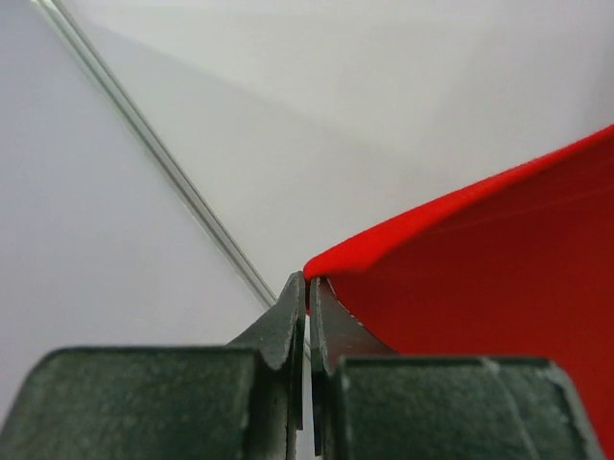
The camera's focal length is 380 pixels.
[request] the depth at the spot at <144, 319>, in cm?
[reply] It's about 54.4 cm away.
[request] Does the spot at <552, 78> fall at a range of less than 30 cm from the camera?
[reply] No
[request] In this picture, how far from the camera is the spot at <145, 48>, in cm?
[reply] 66.8 cm.
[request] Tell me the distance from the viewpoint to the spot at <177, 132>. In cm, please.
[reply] About 73.5 cm.
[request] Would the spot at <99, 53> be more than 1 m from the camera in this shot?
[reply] No
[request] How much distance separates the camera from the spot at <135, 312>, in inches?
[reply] About 21.2 in.
